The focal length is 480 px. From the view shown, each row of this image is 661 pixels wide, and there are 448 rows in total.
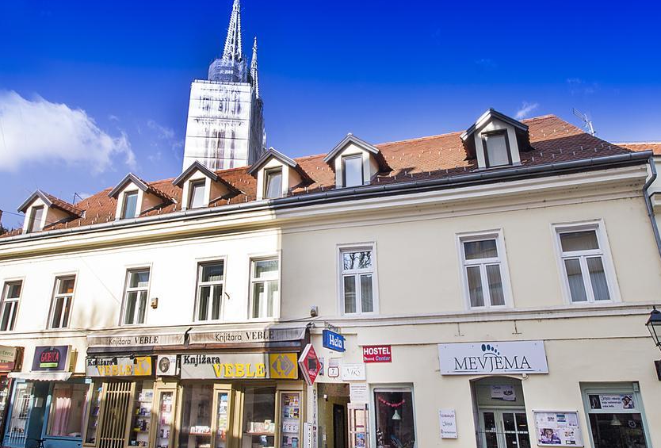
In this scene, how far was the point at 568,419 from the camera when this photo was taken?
395 inches

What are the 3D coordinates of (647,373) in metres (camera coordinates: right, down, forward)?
(6.34, 3.00, 9.92)

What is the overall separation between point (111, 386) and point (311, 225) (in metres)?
7.46

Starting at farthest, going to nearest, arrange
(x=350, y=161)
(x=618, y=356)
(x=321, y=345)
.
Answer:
(x=350, y=161), (x=321, y=345), (x=618, y=356)

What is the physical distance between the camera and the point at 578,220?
11390 millimetres

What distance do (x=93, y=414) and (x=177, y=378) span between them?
3.14 m

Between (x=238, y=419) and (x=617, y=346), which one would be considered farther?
(x=238, y=419)

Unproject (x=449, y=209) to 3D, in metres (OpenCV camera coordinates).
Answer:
(2.99, -0.36, 12.27)

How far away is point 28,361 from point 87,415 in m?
3.19

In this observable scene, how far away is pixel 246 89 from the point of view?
53.3 meters

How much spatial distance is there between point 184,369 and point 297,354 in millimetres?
3304

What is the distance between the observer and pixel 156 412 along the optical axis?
12.8m

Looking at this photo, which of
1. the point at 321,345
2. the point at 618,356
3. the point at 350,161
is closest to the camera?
the point at 618,356

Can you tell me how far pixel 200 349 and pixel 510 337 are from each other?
301 inches

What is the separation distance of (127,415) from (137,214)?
632 cm

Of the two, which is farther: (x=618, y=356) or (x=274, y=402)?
(x=274, y=402)

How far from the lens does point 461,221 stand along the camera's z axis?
12129mm

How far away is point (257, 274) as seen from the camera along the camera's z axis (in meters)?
13.6

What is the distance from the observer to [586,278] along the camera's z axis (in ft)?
36.2

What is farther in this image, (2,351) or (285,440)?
(2,351)

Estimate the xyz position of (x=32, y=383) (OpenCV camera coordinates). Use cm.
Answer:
(-950, 507, 1461)

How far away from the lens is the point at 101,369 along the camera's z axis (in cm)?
1340

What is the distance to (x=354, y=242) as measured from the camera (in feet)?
42.1
